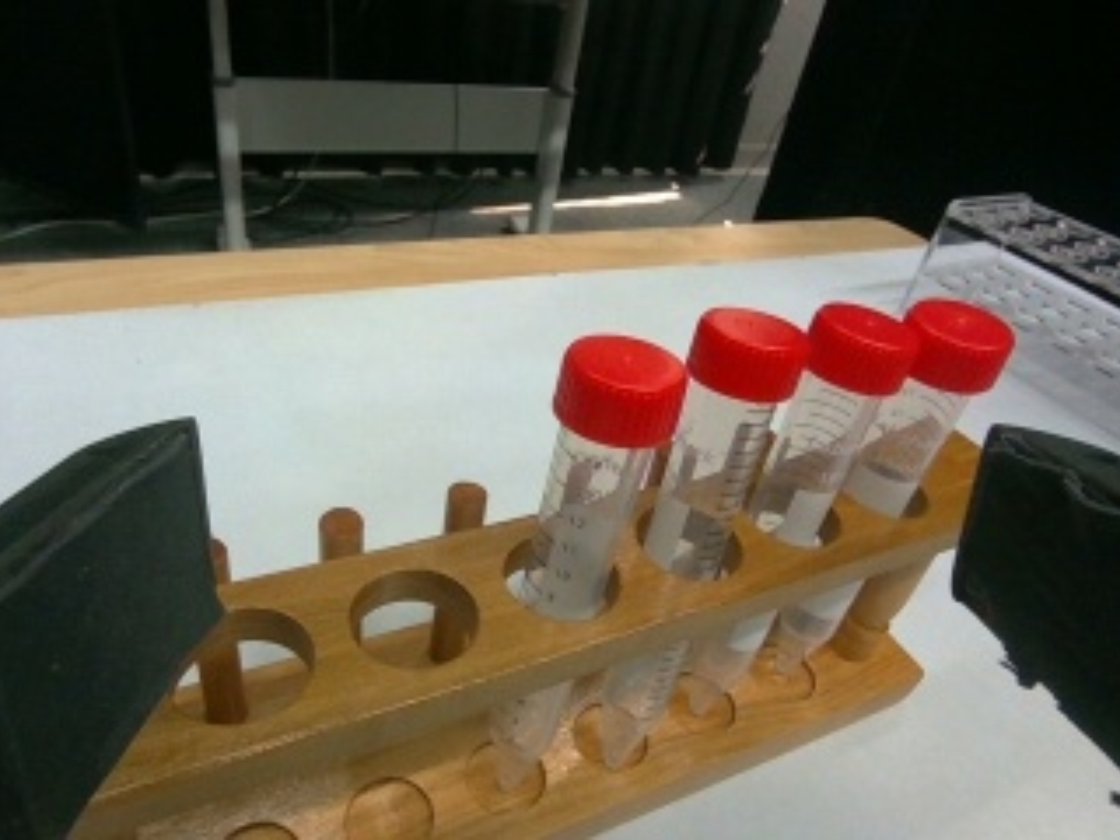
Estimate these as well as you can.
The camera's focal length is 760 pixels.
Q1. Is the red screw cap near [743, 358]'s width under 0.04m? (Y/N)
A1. Y

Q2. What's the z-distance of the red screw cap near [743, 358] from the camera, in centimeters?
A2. 13.4cm

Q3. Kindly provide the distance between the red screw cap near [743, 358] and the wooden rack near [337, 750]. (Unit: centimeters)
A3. 9.4cm

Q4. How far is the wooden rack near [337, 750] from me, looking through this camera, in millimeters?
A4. 120mm

